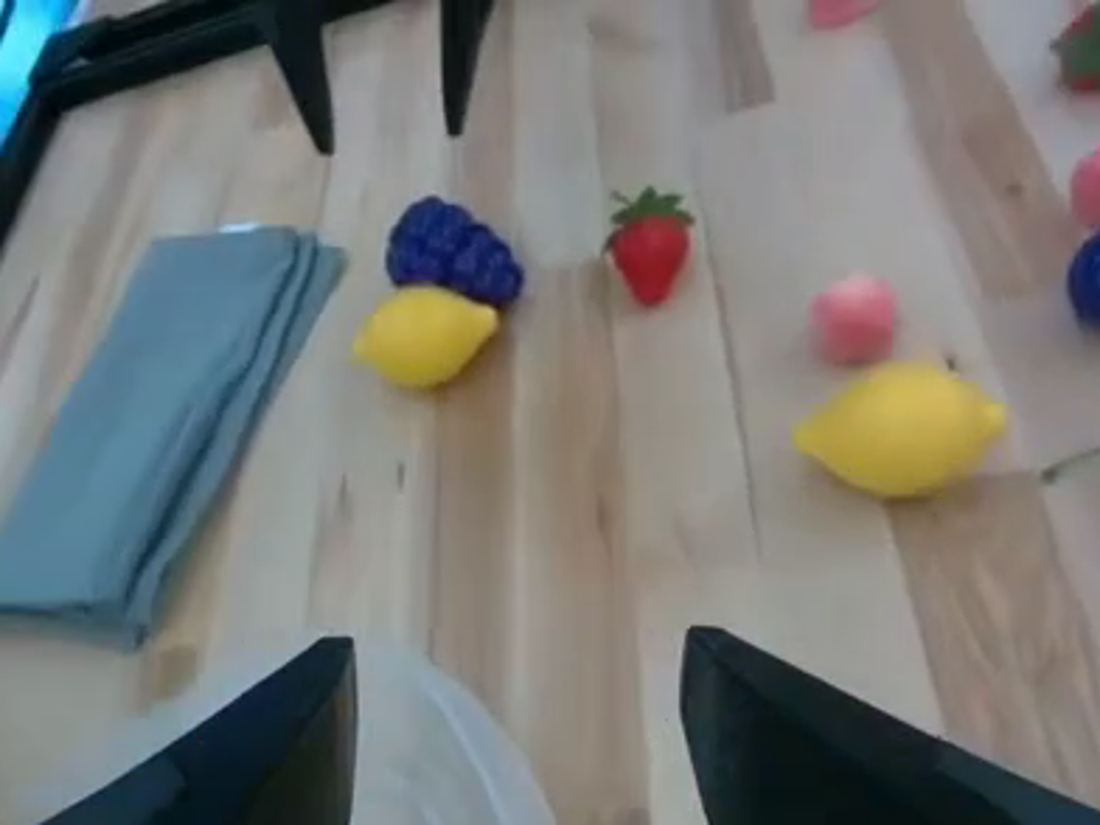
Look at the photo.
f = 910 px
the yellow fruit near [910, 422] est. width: 4.5 cm
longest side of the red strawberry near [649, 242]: 4.5 cm
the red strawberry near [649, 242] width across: 3.2 cm
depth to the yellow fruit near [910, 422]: 28.8 cm
